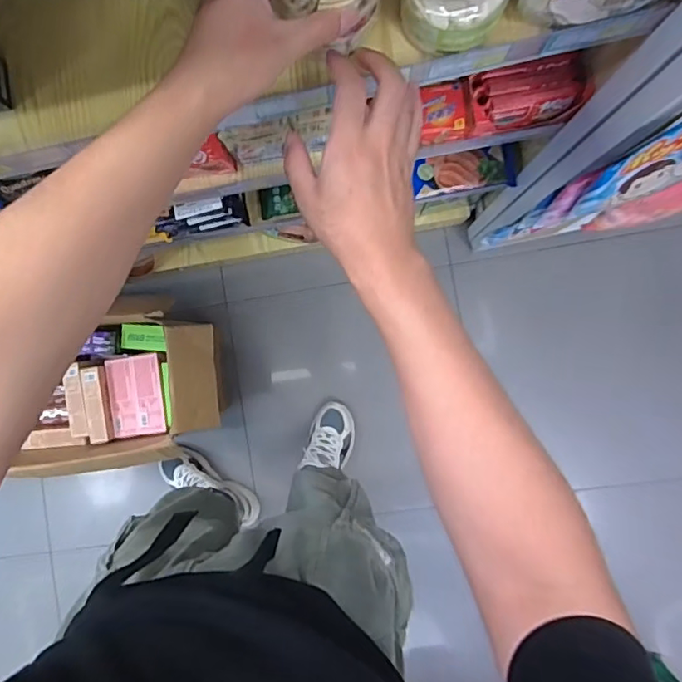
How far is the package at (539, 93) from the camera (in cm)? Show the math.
Opposite edges: (471, 114), (594, 87)
Actual span ≈ 15.3 cm
Span in the image = √((594 − 471)² + (114 − 87)²) = 126 px
Focal length ≈ 550 px
Depth = focal length × actual span ÷ span in the image = 550 × 15.3 ÷ 126 = 66.8 cm
